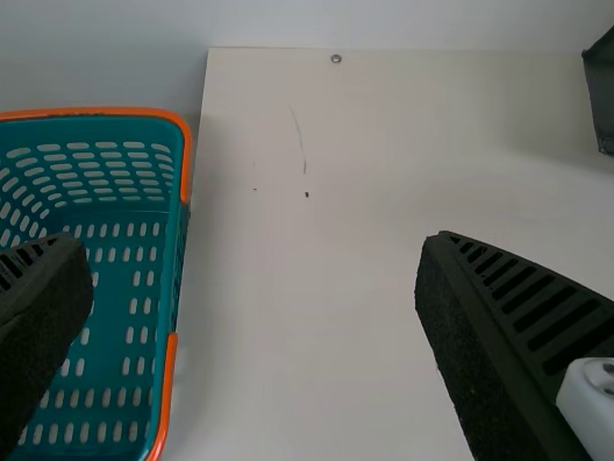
How far away from the viewer does point [243, 272] sit? Answer in millimetres. A rough figure will do. Tell me briefly. -> Point [243, 272] sits about 462mm away.
Which lies at a shorter distance from the camera: the teal basket near [183, 165] or point [230, 171]? Tell me briefly. -> Looks like the teal basket near [183, 165].
Could you check if point [300, 175] is closer to the camera than 900mm? -> yes
Distance of point [312, 338] from camera < 700mm? -> yes
Report the depth value at point [340, 252]. Answer in millimetres. A rough figure will do. Tell me briefly. -> Point [340, 252] sits about 477mm away.
Compute the depth of point [436, 7] in camera coordinates. Answer in millimetres. A rough figure will do. Tell me briefly. -> Somewhere near 538mm.
Point [595, 110] — depth? Answer in millimetres. A rough figure will do. Tell me briefly. -> Maybe 536mm.
How much is the distance from point [595, 110] to the teal basket near [183, 165]? Answer in millimetres. A rough figure will do. Tell me briefly. -> About 477mm apart.
